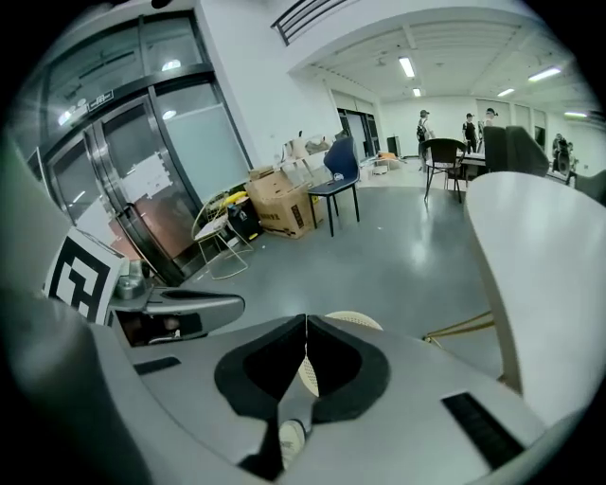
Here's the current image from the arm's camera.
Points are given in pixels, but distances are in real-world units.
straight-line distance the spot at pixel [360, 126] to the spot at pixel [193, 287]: 638 centimeters
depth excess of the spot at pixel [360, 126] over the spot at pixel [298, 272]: 302 centimeters
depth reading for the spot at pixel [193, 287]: 140 centimeters
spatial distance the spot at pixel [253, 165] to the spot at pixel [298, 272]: 178 centimeters
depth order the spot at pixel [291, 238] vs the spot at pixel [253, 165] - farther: the spot at pixel [253, 165]
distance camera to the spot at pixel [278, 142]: 189 centimeters
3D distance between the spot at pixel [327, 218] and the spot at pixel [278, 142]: 140 centimeters
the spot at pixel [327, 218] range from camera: 177 centimeters
